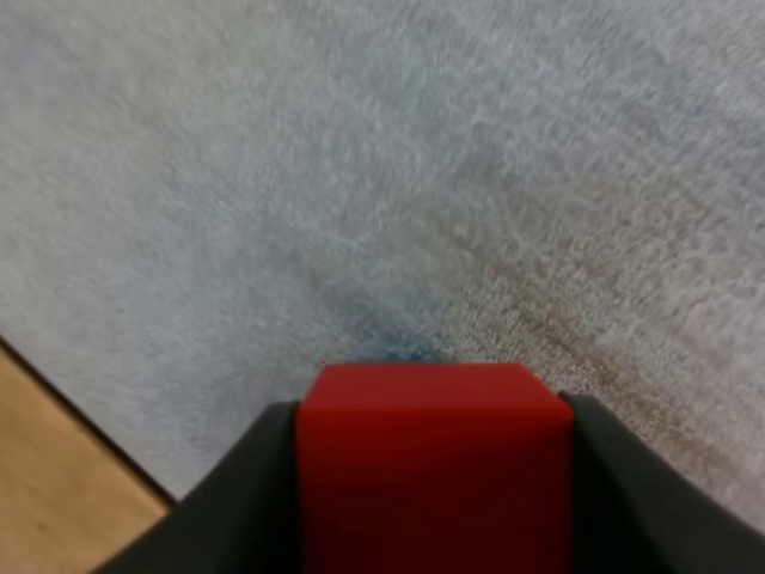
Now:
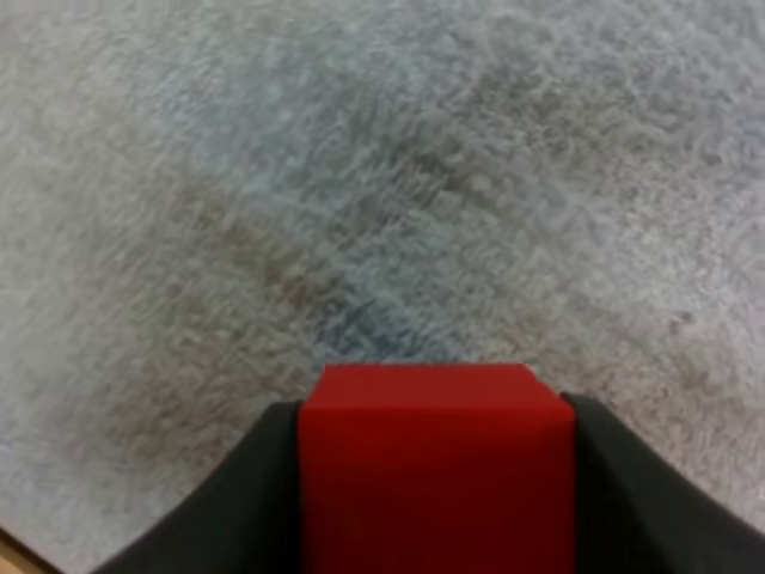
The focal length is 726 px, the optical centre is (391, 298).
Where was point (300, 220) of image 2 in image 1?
[337, 248]
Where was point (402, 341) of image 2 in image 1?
[401, 336]
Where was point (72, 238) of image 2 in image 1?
[187, 253]
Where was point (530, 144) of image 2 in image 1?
[497, 205]
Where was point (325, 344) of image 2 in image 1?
[348, 335]
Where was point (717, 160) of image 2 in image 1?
[627, 223]
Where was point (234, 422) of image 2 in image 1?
[283, 383]
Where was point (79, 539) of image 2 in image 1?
[171, 457]
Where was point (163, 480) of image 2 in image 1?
[231, 419]
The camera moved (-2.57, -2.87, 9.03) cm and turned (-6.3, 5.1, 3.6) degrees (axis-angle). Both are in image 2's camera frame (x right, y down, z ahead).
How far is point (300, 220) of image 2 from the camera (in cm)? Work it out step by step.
Same point in image 1: (337, 248)
Lens distortion: small
Corrected for the turn = (337, 248) rotated by (6.3, -5.1, -3.6) degrees = (265, 172)
Disparity in y = 172 - 220 = -48 px
Pixels from centre = 172 - 298 = -126 px
Depth = (focal length * move down - pixels from centre * move ahead) / disparity = (726 * (-2.87) - (-126) * 9.03) / (-48) = (-2083.62 - (-1137.78)) / (-48) = -945.84 / (-48) = 19.7 cm
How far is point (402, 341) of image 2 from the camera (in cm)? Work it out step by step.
Same point in image 1: (401, 336)
Lens distortion: small
Corrected for the turn = (401, 336) rotated by (6.3, -5.1, -3.6) degrees = (336, 257)
Disparity in y = 257 - 341 = -84 px
Pixels from centre = 257 - 298 = -41 px
Depth = (focal length * move down - pixels from centre * move ahead) / disparity = (726 * (-2.87) - (-41) * 9.03) / (-84) = (-2083.62 - (-370.23)) / (-84) = -1713.39 / (-84) = 20.4 cm
